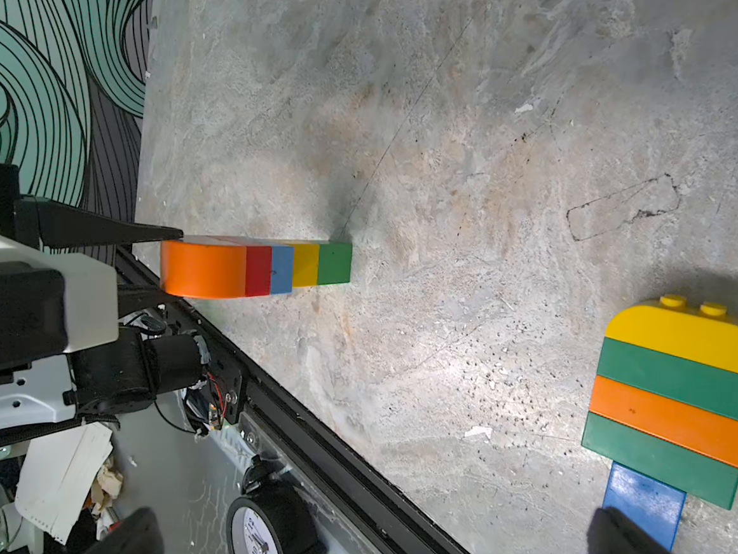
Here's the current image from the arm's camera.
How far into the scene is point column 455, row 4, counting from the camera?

About 12.0in from the camera.

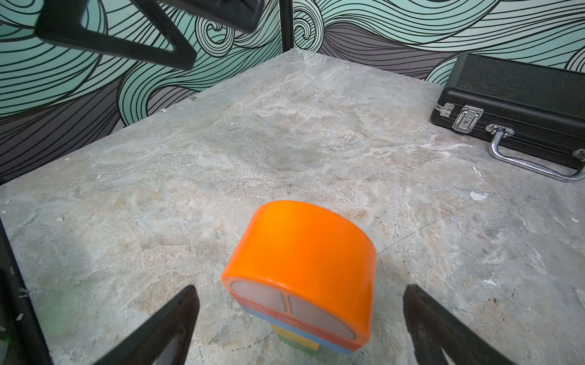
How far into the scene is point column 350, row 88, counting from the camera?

About 19.0in from the camera.

